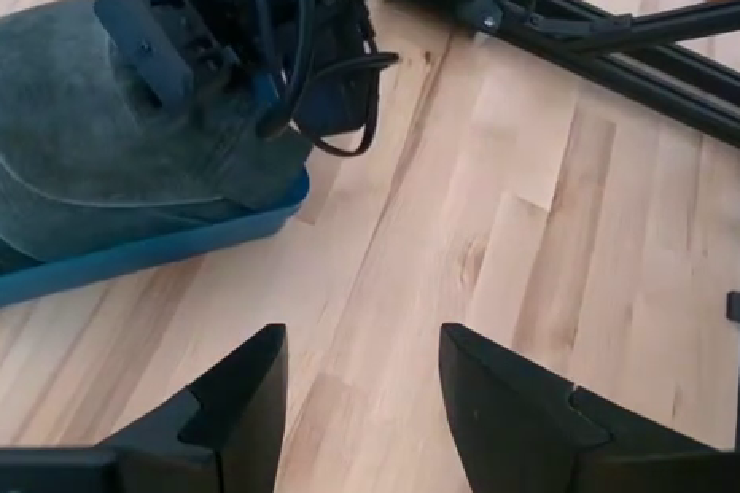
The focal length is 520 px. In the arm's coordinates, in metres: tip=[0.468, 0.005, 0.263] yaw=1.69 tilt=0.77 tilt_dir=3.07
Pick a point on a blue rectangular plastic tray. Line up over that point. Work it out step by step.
Blue rectangular plastic tray: pixel (109, 256)
Spot straight below the gripper: (265, 442)
Offset right in the image ≈ -0.105 m
Offset up in the image ≈ 0.103 m
Image right, in the arm's axes = (cos(yaw), sin(yaw)) = (cos(1.69), sin(1.69)) = (-0.119, 0.993)
Image up, in the arm's axes = (-sin(yaw), cos(yaw)) = (-0.993, -0.119)
Move = offset right · image right + offset up · image up = -0.105 · (-0.119, 0.993) + 0.103 · (-0.993, -0.119) = (-0.090, -0.117) m
Goal = tip + move = (0.468, 0.005) + (-0.090, -0.117) = (0.378, -0.112) m
Distance to move = √((-0.090)² + (-0.117)²) = 0.148 m
Already lined up (within 0.02 m)? 0.148 ≥ 0.02, so no
